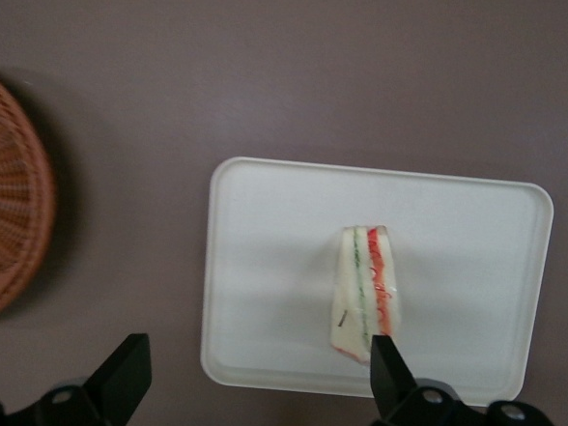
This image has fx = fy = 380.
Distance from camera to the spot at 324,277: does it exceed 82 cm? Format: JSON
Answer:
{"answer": false}
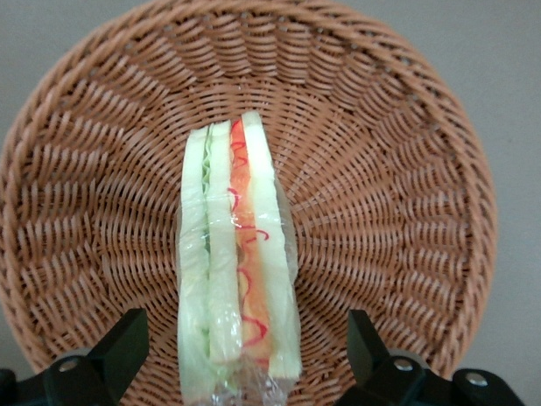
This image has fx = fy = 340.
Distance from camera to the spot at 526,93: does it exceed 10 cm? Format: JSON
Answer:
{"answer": true}
